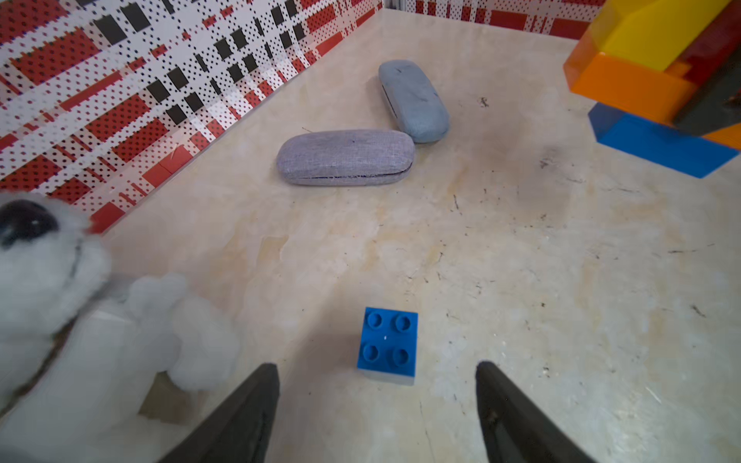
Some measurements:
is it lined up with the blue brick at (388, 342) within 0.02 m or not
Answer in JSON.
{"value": false}
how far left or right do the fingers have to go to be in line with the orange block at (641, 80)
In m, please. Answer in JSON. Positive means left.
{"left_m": -0.132}
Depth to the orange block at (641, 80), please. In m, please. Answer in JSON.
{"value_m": 0.128}
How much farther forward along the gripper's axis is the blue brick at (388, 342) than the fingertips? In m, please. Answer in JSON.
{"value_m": 0.039}
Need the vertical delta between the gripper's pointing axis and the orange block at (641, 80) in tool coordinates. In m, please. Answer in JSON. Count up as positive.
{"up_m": 0.091}
